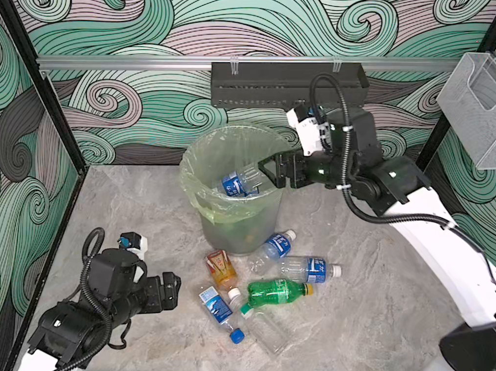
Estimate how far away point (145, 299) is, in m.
0.628
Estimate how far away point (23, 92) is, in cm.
95.3
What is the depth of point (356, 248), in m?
1.025
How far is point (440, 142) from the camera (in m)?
1.158
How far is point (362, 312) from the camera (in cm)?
90.6
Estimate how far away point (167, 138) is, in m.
1.217
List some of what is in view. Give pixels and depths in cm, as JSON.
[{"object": "orange juice bottle", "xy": [224, 273], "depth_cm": 91.7}, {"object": "clear empty bottle white cap", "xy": [270, 333], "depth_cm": 86.5}]
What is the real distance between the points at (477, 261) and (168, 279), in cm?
47.9
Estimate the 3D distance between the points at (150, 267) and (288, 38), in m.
0.718
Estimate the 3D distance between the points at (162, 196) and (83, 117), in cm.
35.2
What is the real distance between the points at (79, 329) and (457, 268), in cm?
49.3
